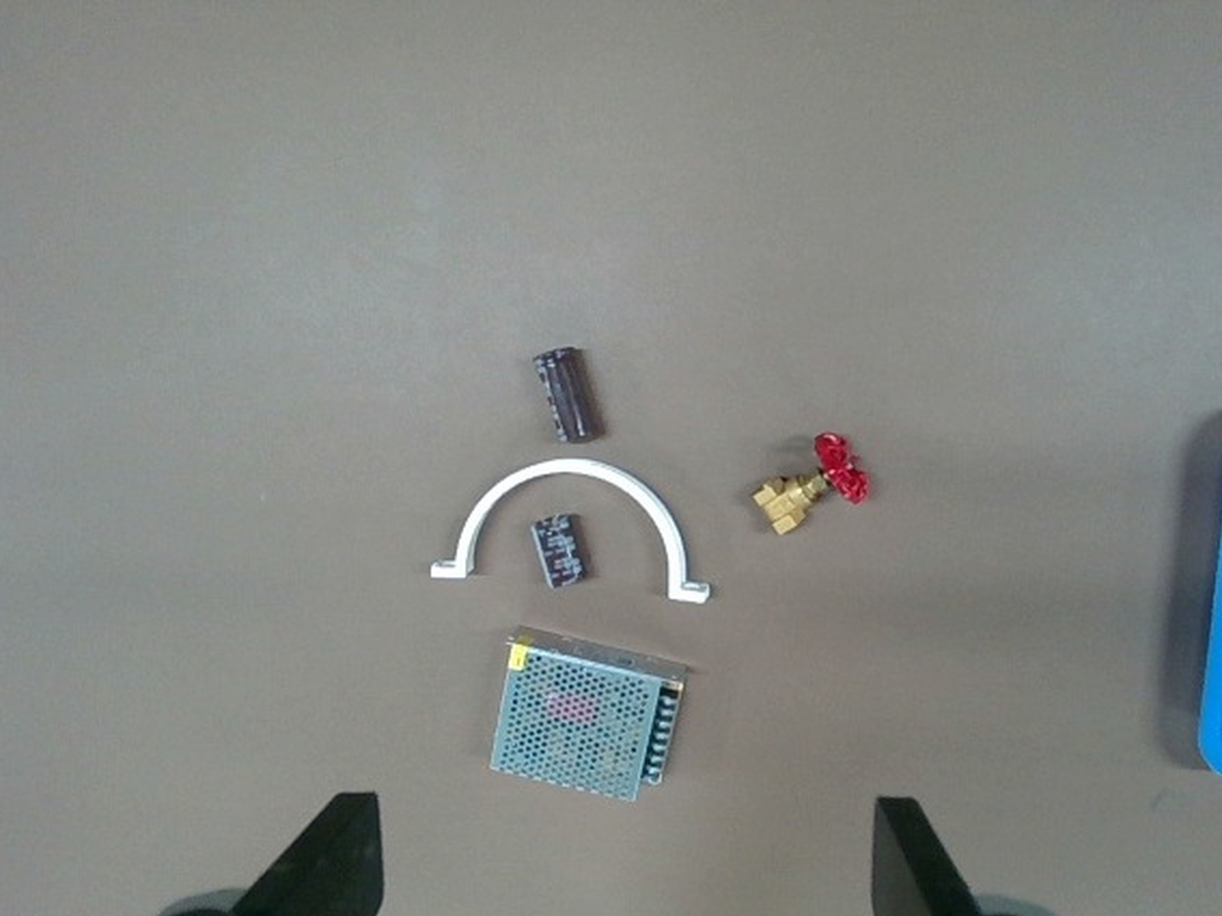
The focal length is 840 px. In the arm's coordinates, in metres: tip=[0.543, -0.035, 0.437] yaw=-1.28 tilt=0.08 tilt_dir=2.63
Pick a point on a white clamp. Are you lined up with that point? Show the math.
White clamp: pixel (684, 591)
Where the gripper would land: (702, 522)
Error right in the image ≈ -0.014 m
Error up in the image ≈ -0.046 m
Image right, in the arm's axes = (cos(yaw), sin(yaw)) = (cos(-1.28), sin(-1.28)) = (0.287, -0.958)
Image up, in the arm's axes = (-sin(yaw), cos(yaw)) = (0.958, 0.287)
Move = error right × image right + error up × image up = -0.014 × (0.287, -0.958) + (-0.046) × (0.958, 0.287) = (-0.048, 0.000) m
Goal = tip + move = (0.543, -0.035) + (-0.048, 0.000) = (0.495, -0.035) m
Length of the move = √((-0.048)² + 0.000²) = 0.048 m
Lined up (within 0.02 m)? 0.048 ≥ 0.02, so no
